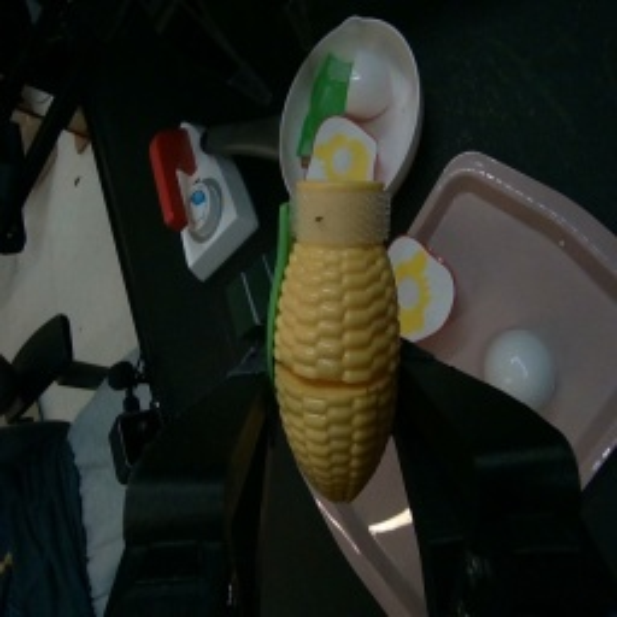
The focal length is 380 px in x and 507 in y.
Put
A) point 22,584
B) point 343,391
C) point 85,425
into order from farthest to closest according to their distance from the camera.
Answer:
point 85,425, point 22,584, point 343,391

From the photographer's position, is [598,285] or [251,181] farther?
[251,181]

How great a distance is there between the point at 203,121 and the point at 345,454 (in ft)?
1.205

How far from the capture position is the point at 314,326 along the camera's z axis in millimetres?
91

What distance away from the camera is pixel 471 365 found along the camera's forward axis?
0.242m

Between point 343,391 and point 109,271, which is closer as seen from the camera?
point 343,391

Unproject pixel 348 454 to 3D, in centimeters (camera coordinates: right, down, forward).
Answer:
(1.0, 2.6, 9.5)

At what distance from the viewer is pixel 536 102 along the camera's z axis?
234mm

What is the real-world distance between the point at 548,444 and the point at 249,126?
0.294m

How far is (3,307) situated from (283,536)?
2.603 meters

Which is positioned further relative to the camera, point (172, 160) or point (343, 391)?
point (172, 160)

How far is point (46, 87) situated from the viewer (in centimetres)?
56.4

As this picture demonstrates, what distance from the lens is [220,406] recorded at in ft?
0.313

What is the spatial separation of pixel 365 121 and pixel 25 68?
1.887 feet

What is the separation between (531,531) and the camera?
0.071m

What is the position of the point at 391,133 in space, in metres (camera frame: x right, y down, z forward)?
(0.060, -0.099, 0.272)

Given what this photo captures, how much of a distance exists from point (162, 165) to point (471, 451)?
0.983 ft

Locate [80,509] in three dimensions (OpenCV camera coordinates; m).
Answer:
(-0.369, 0.234, 0.609)

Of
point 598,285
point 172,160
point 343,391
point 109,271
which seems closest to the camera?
point 343,391

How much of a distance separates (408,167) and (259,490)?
20.5cm

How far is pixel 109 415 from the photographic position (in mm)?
620

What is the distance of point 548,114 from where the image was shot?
0.230m

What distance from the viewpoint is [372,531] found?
0.270 meters
